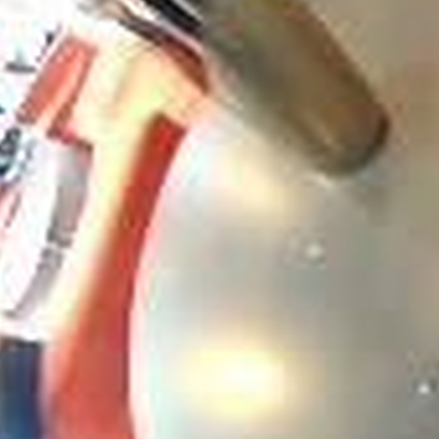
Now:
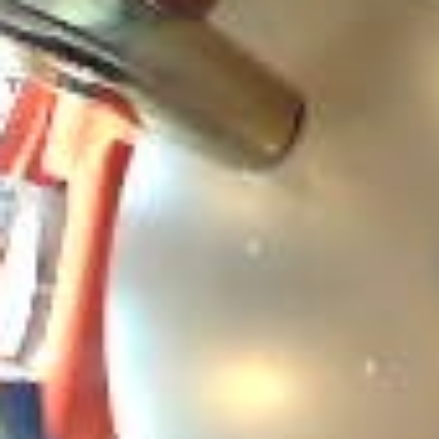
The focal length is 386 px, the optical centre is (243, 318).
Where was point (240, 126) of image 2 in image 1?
[320, 127]
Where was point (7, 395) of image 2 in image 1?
[7, 350]
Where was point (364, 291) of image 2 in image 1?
[418, 314]
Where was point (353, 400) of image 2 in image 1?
[392, 416]
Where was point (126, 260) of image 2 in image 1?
[170, 240]
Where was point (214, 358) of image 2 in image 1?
[248, 353]
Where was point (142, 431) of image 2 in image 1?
[157, 412]
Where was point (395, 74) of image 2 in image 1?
out of view
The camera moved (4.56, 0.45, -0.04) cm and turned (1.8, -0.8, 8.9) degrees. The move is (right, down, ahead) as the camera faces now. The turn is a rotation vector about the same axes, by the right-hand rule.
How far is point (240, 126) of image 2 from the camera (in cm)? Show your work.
In image 1: (320, 127)
Lens distortion: too large to triangulate
Depth: about 30.0 cm
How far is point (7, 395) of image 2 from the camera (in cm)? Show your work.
In image 1: (7, 350)
Lens distortion: too large to triangulate
Depth: about 100.5 cm
